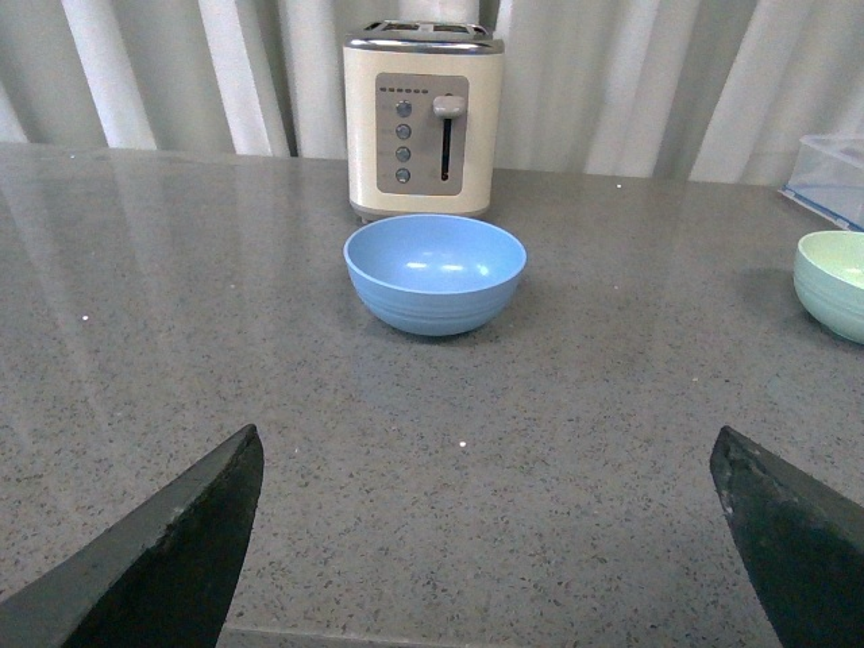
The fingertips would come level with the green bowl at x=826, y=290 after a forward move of 28.3cm.
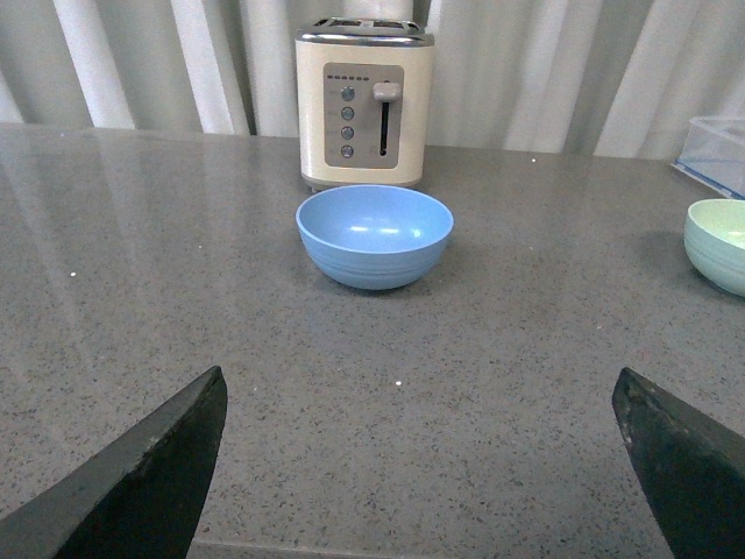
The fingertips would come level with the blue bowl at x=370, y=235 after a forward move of 35.1cm.
